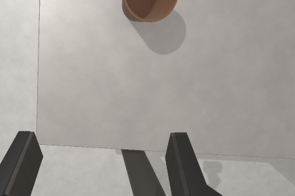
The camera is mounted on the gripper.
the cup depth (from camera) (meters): 0.425
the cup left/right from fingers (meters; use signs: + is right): 0.064
